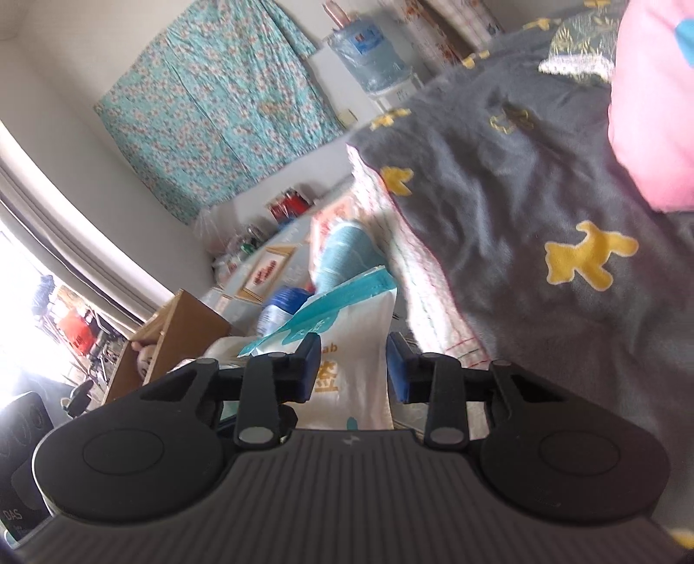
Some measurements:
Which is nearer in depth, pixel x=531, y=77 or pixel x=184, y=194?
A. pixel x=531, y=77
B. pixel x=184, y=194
A
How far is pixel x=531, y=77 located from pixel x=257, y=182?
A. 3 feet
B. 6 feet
B
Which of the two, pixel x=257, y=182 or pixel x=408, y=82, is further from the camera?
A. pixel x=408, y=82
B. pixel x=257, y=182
B
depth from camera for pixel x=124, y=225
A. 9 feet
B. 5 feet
B
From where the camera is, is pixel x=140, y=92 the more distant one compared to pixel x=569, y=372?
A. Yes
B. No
A
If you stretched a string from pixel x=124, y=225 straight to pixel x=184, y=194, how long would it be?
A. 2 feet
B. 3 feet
A
